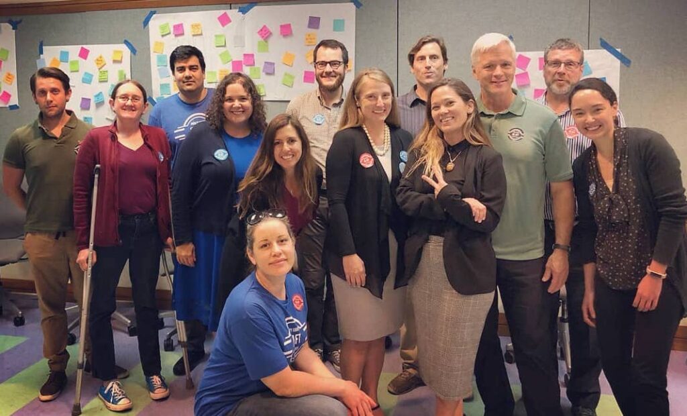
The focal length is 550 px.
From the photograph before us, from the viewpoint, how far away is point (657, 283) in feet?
5.82

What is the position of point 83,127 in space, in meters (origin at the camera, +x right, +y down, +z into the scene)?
(-1.29, -0.40, 2.73)

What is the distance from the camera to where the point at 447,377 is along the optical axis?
1976 millimetres

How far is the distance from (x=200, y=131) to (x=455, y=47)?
67.3 inches

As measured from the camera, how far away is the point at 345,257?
2.05 m

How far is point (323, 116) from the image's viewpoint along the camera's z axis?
9.07 feet

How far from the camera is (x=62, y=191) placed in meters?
2.66

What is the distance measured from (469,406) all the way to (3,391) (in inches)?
91.5

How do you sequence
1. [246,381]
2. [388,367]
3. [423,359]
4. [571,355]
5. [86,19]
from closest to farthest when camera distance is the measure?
[246,381] → [423,359] → [571,355] → [388,367] → [86,19]

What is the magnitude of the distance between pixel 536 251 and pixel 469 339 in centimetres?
41

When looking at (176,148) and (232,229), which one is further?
(176,148)

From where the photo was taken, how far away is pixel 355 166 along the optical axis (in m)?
2.05

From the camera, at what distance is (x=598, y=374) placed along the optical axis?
8.11 ft

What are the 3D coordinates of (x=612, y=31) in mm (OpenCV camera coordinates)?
(1533, -1006, 3129)

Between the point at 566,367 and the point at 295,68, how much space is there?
2.40 metres

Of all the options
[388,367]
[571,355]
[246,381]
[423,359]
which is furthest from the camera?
[388,367]

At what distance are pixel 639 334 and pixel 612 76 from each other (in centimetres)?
187

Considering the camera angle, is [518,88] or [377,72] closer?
[377,72]

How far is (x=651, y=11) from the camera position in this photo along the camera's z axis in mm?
3082

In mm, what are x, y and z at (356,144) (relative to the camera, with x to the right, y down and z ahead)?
(49, -237, 2053)

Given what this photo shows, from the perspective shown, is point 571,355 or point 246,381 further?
point 571,355

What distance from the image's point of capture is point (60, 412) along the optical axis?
2576mm

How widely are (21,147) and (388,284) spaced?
1.92 metres
